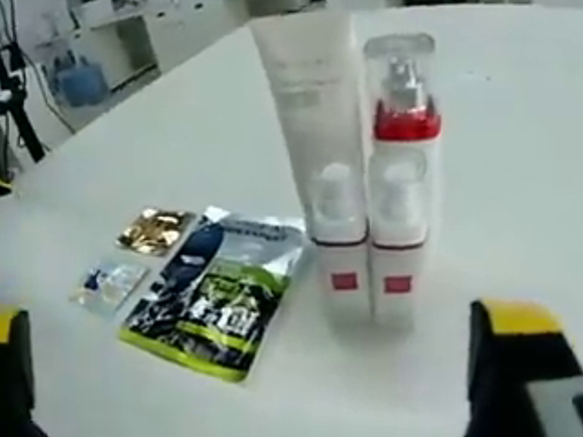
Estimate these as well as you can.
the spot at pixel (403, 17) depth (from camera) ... 86 cm
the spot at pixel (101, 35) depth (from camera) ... 305 cm
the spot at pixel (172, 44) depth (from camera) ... 270 cm
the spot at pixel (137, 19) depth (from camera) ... 319 cm
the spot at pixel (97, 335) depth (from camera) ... 27 cm
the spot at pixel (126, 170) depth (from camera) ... 48 cm
